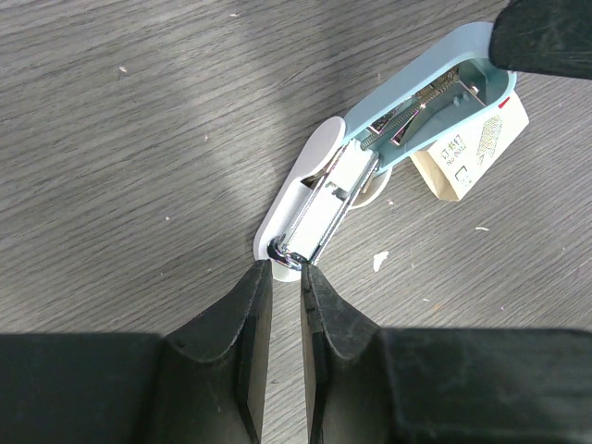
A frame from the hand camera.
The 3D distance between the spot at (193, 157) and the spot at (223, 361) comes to 10.5 cm.
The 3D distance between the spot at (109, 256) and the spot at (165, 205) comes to 2.6 cm.
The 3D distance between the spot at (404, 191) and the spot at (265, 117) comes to 7.5 cm.
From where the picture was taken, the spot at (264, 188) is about 15.9 cm away.
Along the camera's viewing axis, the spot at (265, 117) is 15.5 cm out.
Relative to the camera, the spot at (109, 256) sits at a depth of 14.0 cm.
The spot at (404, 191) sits 18.7 cm from the camera.
